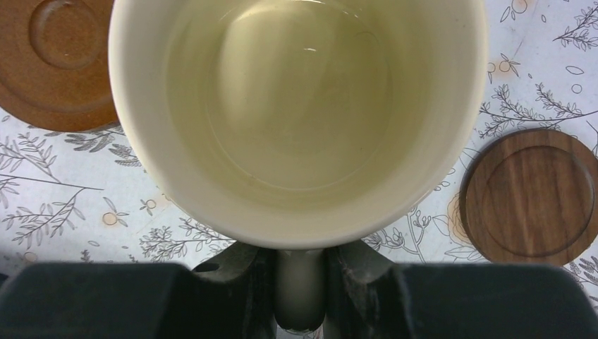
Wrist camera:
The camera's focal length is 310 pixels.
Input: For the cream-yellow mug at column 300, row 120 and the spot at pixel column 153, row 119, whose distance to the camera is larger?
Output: the cream-yellow mug at column 300, row 120
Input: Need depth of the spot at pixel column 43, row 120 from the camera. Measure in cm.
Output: 17.3cm
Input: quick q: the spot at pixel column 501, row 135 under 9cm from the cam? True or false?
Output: false
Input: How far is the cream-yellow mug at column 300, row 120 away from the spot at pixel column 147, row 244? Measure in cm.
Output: 13.0cm
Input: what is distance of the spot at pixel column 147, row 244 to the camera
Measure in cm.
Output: 19.0cm
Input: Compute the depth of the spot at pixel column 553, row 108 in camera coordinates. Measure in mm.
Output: 188mm
